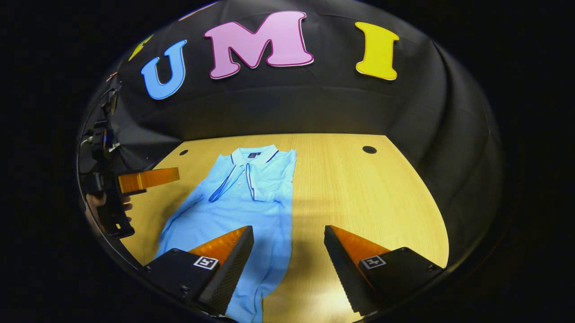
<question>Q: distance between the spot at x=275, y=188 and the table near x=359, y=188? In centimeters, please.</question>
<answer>20.5</answer>
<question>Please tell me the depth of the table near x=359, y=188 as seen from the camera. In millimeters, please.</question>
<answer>313</answer>
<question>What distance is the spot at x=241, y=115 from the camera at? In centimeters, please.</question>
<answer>53.1</answer>
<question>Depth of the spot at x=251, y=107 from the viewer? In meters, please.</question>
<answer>0.496</answer>
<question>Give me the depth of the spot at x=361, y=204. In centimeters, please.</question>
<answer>27.2</answer>
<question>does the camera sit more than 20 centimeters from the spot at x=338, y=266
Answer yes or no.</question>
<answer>no</answer>
